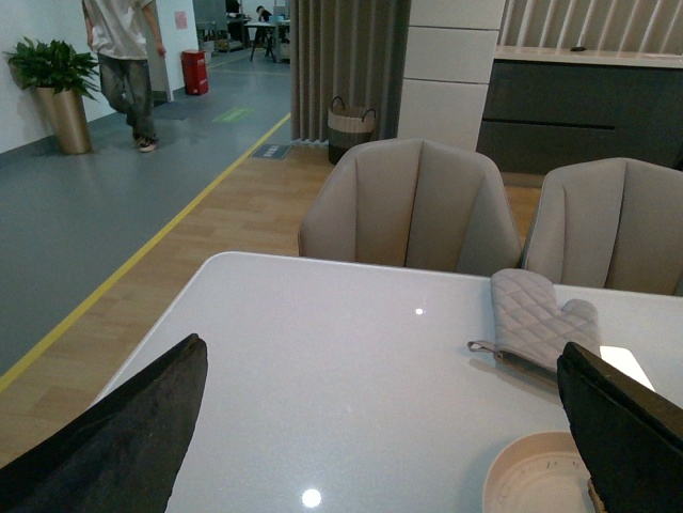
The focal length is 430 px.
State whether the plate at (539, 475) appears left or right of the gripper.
Going by the photo, right.
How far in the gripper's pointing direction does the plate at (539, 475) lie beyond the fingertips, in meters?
Around 0.187 m forward.
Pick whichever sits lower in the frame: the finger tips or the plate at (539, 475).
The plate at (539, 475) is lower in the frame.
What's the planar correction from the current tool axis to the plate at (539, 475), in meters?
Move the gripper 0.194 m right and 0.334 m down.
